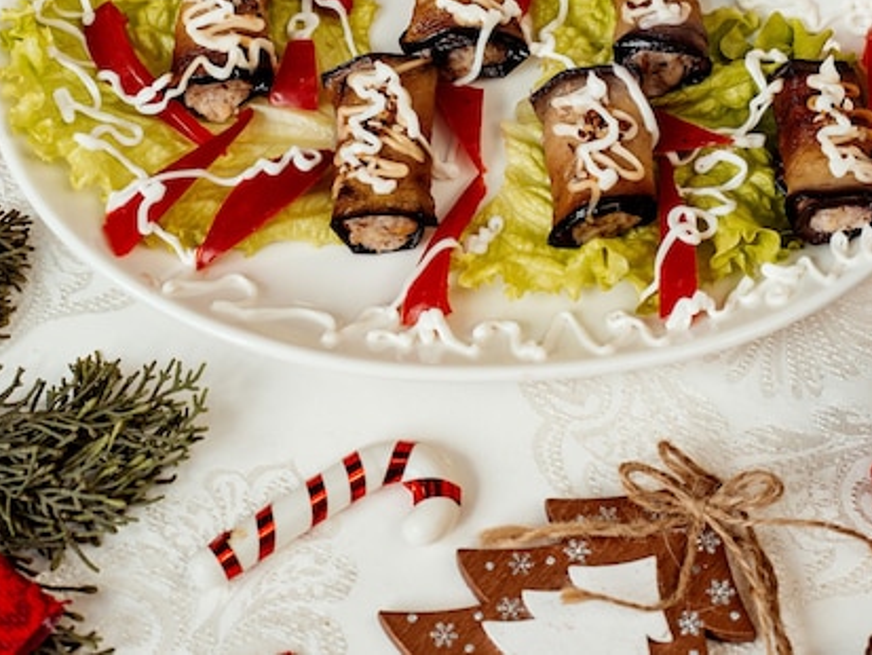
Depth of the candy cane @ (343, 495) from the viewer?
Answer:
About 60 centimetres from the camera.
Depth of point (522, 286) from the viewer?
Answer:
About 64 centimetres from the camera.
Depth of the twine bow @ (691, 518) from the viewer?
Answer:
About 60 centimetres from the camera.
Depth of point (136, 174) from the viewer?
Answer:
About 65 centimetres from the camera.
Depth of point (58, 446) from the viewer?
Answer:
About 60 centimetres from the camera.
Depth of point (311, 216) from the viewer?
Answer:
About 65 centimetres from the camera.
